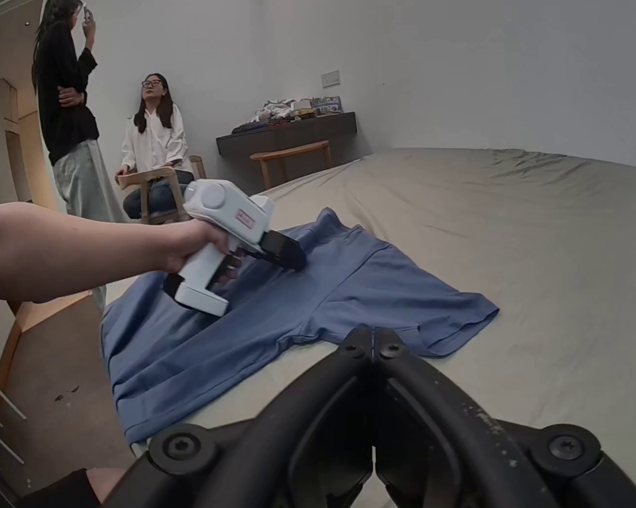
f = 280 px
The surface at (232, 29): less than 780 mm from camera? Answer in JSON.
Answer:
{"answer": false}
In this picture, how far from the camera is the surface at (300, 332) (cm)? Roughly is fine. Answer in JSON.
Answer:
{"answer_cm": 35}
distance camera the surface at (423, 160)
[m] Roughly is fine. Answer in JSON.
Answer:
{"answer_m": 1.09}
